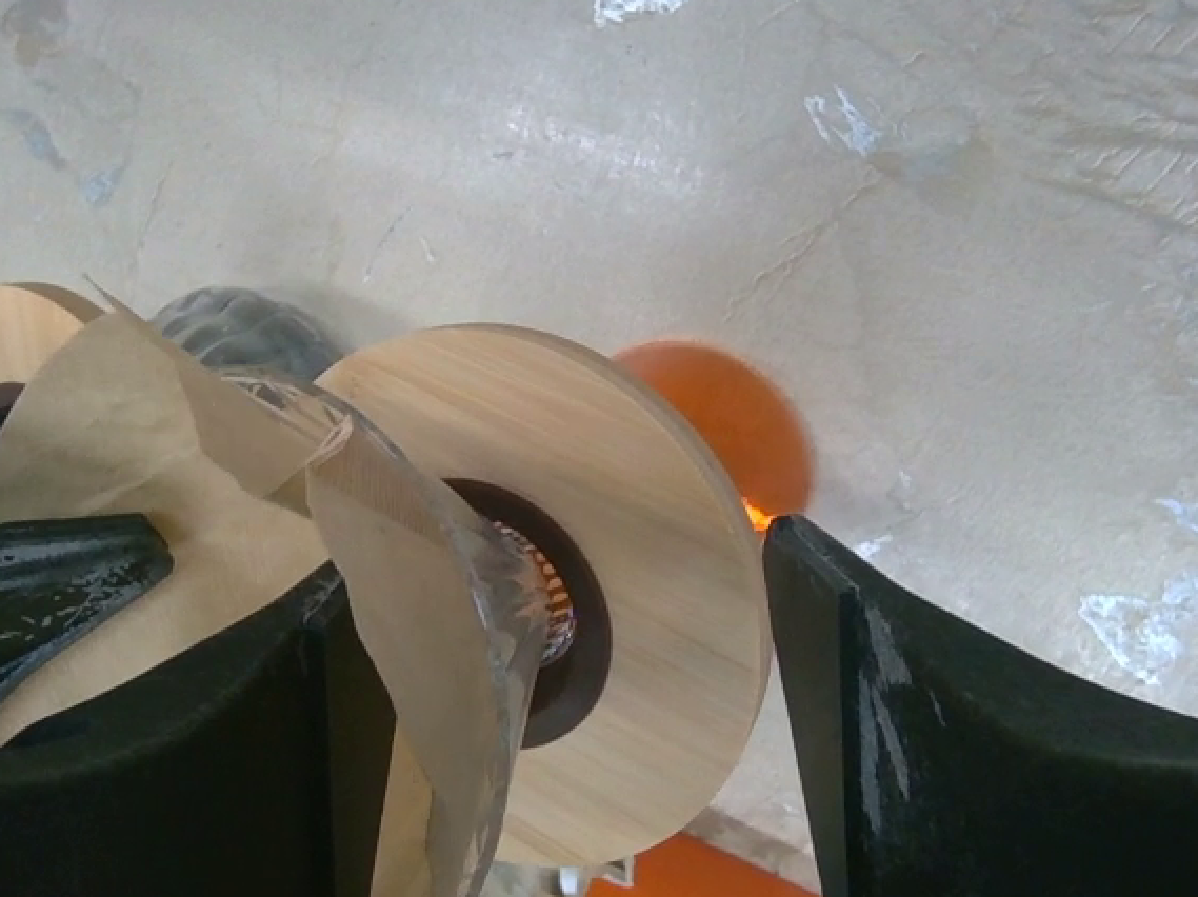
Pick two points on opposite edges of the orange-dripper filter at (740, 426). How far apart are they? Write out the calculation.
True size ≈ 7.0 cm
Edges: (669, 341), (805, 502)
Size in the image = √((805 - 669)² + (502 - 341)²) = 211 px
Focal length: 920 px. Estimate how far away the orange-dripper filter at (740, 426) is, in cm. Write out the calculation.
Distance from the camera = focal length · true size / size in the image = 920 · 7.0 / 211 = 30.5 cm
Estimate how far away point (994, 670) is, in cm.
9.3
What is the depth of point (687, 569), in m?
0.172
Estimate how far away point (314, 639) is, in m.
0.114
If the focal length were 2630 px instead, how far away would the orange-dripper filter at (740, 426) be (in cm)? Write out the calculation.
Distance from the camera = focal length · true size / size in the image = 2630 · 7.0 / 211 = 87.3 cm
